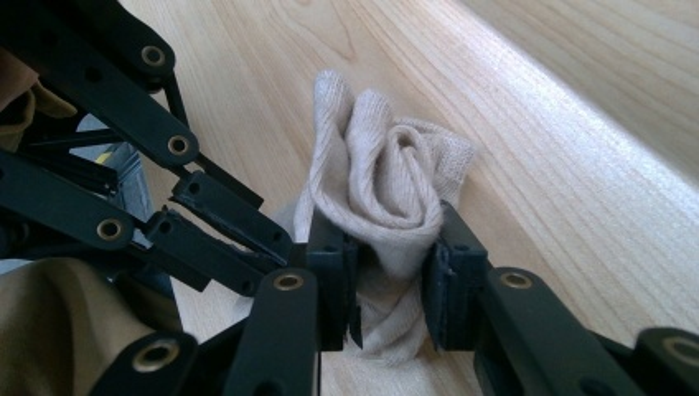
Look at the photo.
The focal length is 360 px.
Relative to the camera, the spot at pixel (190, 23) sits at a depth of 8.6 inches.
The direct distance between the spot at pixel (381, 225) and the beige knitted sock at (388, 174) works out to 0.5 inches.
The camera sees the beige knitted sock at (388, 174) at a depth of 3.3 inches.
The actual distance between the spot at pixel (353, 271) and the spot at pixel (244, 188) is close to 2.0 inches.
